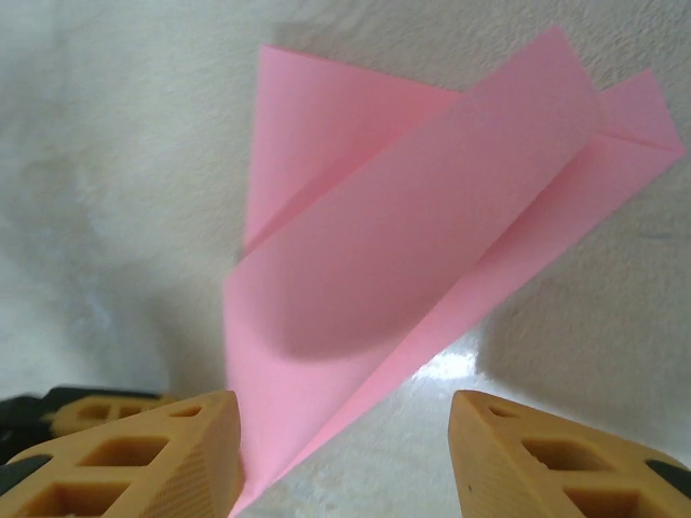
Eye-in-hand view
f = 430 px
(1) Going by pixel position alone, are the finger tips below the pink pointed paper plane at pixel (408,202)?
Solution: yes
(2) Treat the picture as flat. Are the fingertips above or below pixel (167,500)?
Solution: above
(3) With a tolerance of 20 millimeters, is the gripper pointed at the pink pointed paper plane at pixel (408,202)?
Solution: no
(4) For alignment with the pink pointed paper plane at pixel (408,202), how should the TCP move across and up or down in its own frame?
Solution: 0.013 meters right; 0.042 meters up
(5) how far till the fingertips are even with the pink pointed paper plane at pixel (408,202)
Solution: 0.017 meters
